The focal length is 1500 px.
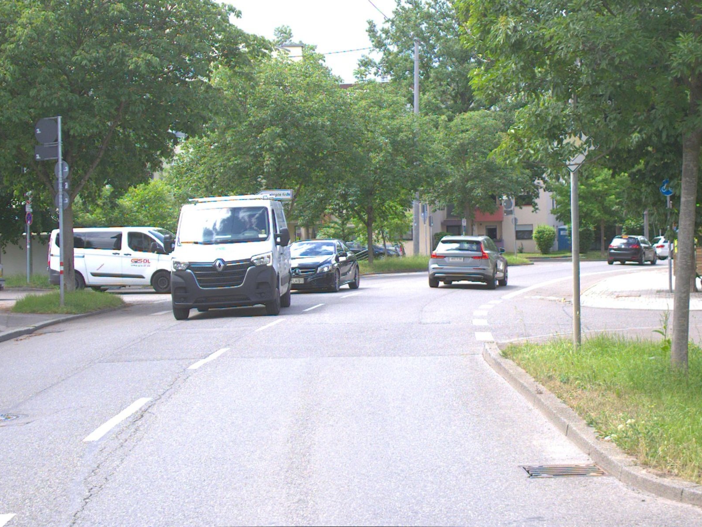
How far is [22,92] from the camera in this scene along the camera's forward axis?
107 ft

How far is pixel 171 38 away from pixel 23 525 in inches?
1091

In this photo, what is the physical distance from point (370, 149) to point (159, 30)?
2694cm

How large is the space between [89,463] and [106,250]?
35.3 meters

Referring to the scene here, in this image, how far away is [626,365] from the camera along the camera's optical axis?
15023 millimetres

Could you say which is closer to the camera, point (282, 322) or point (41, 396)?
point (41, 396)

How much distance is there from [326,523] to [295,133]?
45.6 meters

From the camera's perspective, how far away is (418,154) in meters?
67.9

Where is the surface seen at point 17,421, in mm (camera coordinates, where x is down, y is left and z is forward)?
(1334, 2841, 12772)

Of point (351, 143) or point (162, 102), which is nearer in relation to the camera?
point (162, 102)

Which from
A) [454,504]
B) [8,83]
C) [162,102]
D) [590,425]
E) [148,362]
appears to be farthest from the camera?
[162,102]

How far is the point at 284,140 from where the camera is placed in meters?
53.1

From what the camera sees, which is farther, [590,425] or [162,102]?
[162,102]

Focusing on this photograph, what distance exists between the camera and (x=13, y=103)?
3362cm

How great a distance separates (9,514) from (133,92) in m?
26.6

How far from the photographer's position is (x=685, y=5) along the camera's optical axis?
1177 cm

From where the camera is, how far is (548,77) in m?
14.0

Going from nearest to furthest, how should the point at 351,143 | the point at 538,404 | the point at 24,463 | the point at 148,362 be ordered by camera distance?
the point at 24,463, the point at 538,404, the point at 148,362, the point at 351,143

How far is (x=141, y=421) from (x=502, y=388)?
13.4ft

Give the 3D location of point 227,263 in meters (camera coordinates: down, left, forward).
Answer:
(0.00, 2.29, 28.00)

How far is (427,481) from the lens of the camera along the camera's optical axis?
9302mm

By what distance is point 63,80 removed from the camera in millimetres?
33175

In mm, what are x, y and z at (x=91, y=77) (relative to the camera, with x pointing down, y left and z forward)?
(-4151, 5821, 33619)
